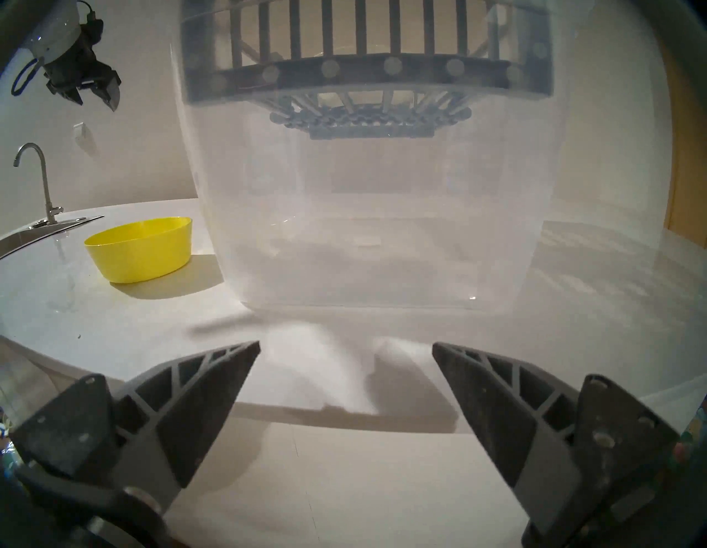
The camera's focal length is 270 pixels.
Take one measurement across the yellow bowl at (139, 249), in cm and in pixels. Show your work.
True size ≈ 10.1 cm
Opposite edges: (93, 261), (191, 241)
Size in pixels = √((191 - 93)² + (261 - 241)²) = 100 px
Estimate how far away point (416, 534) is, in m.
0.075
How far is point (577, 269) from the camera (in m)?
0.271
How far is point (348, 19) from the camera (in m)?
0.117
